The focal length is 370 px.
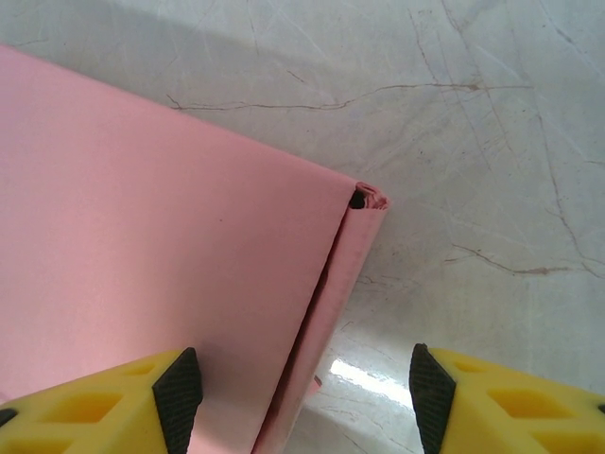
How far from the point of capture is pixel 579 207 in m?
0.10

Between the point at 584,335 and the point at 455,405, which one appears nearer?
the point at 455,405

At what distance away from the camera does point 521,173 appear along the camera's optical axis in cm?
10.1

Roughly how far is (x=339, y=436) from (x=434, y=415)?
6.0cm

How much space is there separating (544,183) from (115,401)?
114 millimetres

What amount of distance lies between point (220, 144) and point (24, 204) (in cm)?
6.7

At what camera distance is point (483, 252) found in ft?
0.35

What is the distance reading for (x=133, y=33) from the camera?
5.35 inches

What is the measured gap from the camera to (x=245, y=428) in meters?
0.10

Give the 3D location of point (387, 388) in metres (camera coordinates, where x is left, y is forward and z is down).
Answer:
(-0.029, 0.119, 0.051)

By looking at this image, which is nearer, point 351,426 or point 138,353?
point 138,353

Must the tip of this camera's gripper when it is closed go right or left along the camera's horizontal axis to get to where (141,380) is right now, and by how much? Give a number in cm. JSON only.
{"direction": "left", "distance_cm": 3.2}

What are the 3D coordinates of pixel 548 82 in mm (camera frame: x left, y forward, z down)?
(-66, 96, -38)

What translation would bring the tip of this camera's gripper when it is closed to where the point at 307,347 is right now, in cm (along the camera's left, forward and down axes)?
(-0.1, 0.3, -0.4)

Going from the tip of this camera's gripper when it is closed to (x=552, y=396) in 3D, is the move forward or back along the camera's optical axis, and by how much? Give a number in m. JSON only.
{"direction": "back", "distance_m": 0.028}

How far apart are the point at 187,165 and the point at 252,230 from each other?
26 mm

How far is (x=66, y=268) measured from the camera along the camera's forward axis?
0.11 metres

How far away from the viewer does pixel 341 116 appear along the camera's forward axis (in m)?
0.12

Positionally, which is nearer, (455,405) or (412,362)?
(455,405)

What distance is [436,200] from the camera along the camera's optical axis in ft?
0.35

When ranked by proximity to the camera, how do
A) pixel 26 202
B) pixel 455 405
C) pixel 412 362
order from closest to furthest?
pixel 455 405 < pixel 412 362 < pixel 26 202

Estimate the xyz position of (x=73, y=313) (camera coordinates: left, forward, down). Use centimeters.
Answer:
(6.5, 10.7, 2.5)

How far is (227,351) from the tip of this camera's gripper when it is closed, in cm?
2.0

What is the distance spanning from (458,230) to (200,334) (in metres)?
0.08

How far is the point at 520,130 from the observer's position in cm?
10.0

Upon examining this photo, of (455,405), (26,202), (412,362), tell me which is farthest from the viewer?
(26,202)

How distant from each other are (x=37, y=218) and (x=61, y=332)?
0.114 feet
